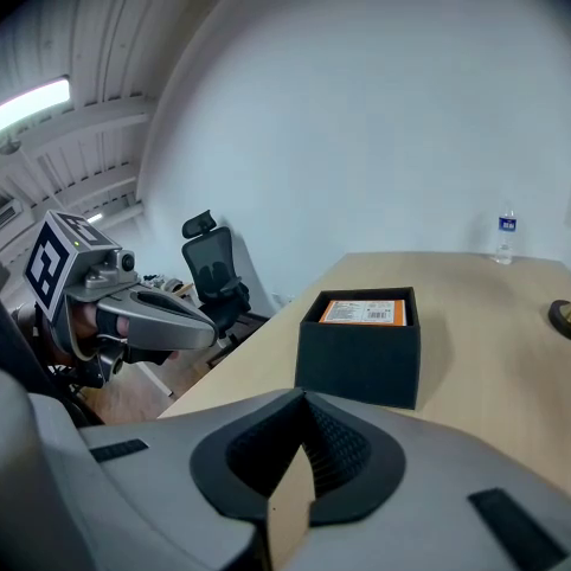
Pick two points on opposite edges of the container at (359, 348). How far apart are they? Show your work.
Physical size ≈ 19.5 cm
Edge pixels: (298, 337), (420, 349)
Size in the image = √((420 - 298)² + (349 - 337)²) = 123 px
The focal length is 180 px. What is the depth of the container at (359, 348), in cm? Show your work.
Depth = focal length × physical size / size in the image = 180 × 19.5 / 123 = 28.5 cm
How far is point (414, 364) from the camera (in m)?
0.222
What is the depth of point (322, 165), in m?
0.740
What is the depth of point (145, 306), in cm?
12.0
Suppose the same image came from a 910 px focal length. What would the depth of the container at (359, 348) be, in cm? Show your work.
Depth = focal length × physical size / size in the image = 910 × 19.5 / 123 = 144.3 cm
